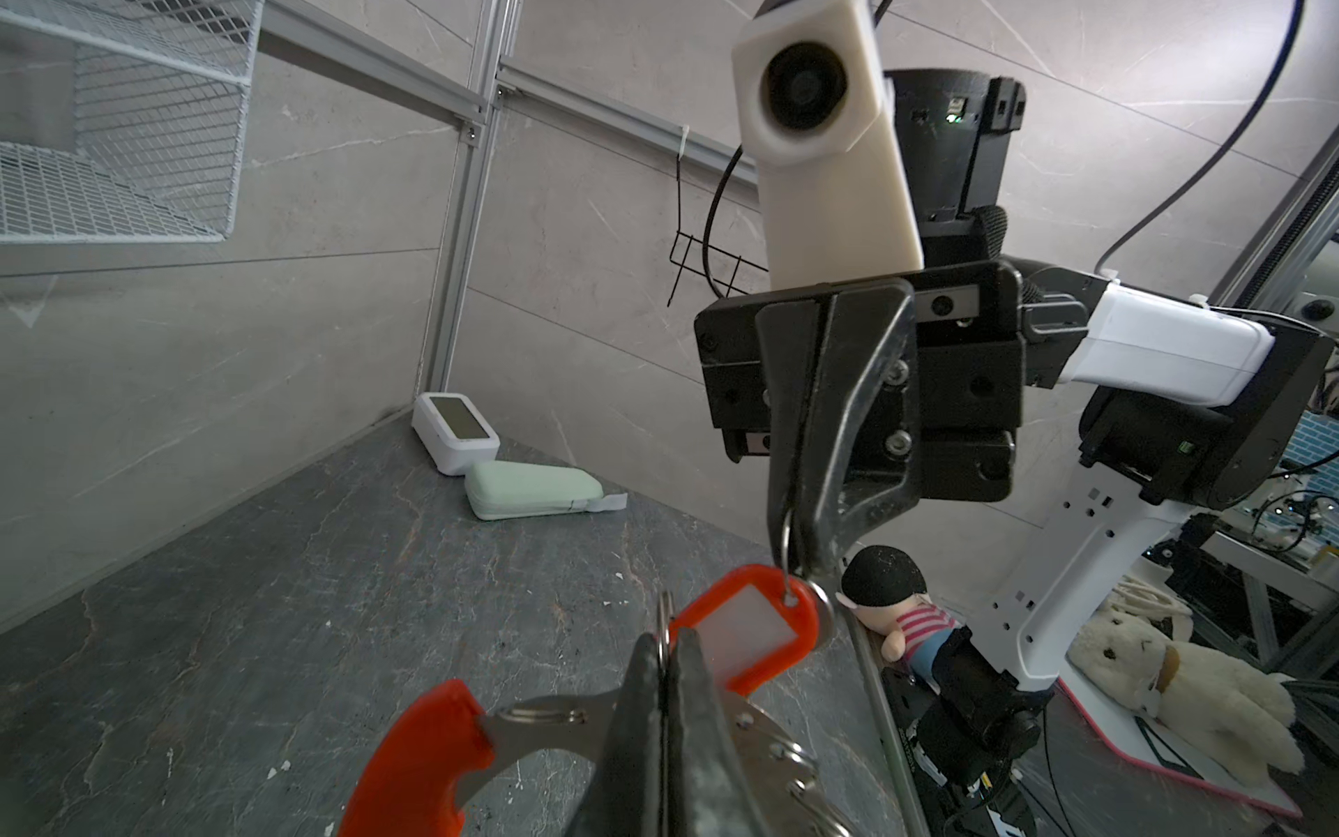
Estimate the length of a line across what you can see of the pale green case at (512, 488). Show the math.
Actual size ≈ 17.1 cm
Edges: (466, 492), (598, 481)
Size in pixels = sqrt((598 - 466)^2 + (492 - 481)^2) = 132 px
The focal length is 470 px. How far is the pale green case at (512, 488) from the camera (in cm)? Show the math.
Depth = focal length * actual size / size in pixels = 470 * 17.1 / 132 = 60.9 cm
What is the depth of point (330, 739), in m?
0.332
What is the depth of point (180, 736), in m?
0.304
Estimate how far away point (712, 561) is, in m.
0.662
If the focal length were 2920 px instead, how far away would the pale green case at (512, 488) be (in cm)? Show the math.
Depth = focal length * actual size / size in pixels = 2920 * 17.1 / 132 = 378.3 cm
